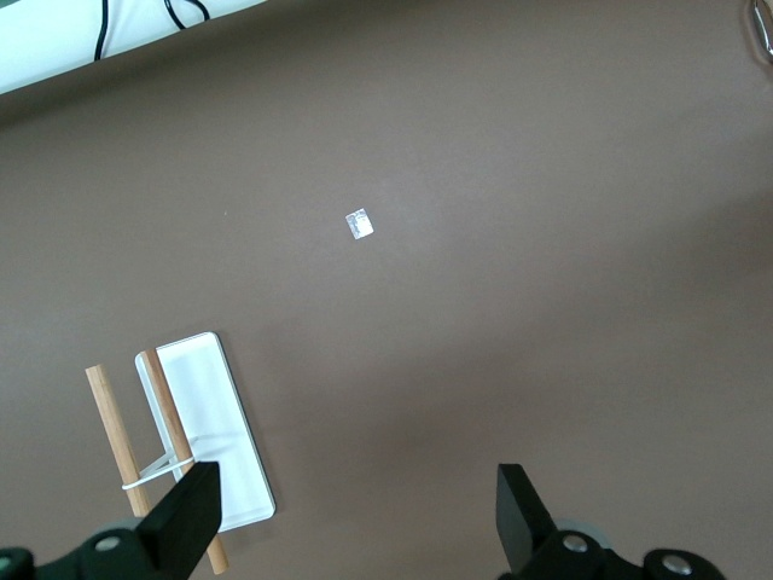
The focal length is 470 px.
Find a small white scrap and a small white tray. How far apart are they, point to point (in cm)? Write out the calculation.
Small white scrap: at (358, 220), depth ≈ 56.1 cm
Small white tray: at (202, 387), depth ≈ 57.3 cm
Gap across the image ≈ 27.9 cm
Depth gap = 57.3 - 56.1 = 1.2 cm
Distance = sqrt(gap across the image^2 + depth gap^2) = sqrt(27.9^2 + 1.2^2) = 27.9 cm
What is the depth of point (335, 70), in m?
0.555
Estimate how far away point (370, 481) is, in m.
0.572
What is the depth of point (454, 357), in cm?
56.1
